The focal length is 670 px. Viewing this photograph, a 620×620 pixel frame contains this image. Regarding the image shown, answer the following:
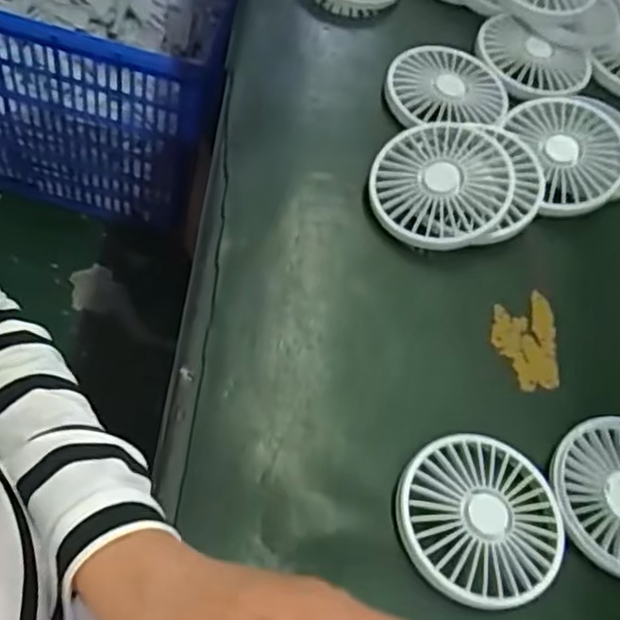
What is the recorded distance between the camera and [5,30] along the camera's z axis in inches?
36.71

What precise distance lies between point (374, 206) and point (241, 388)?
159 millimetres

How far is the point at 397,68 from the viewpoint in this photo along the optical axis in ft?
1.721

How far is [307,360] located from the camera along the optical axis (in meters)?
0.392

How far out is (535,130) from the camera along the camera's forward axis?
1.642 feet

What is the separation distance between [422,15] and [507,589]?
43.4cm

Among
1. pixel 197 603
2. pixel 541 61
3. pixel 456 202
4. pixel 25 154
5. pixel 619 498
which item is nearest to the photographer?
pixel 197 603

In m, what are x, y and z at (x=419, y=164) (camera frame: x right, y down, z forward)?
(0.069, -0.092, 0.460)

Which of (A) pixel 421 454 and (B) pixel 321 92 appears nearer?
(A) pixel 421 454

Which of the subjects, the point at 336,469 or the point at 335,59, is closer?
the point at 336,469

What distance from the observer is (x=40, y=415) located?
28.3 cm

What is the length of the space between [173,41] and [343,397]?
1116 mm

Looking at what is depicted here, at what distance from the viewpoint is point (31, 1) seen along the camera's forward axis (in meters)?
1.264

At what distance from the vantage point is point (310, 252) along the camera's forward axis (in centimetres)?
43.7

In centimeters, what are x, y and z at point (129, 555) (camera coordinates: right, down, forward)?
(-6.3, 8.6, 22.3)

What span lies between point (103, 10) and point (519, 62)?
97.7 cm

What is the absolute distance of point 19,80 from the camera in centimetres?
103.5

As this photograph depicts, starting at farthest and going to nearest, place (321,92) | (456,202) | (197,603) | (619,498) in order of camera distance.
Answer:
(321,92) > (456,202) > (619,498) > (197,603)

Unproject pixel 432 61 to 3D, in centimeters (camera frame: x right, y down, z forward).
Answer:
(8.8, -18.2, 53.6)

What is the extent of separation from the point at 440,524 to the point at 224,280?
0.614ft

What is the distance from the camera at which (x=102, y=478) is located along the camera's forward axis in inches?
10.06

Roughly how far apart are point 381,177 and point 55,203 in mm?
954
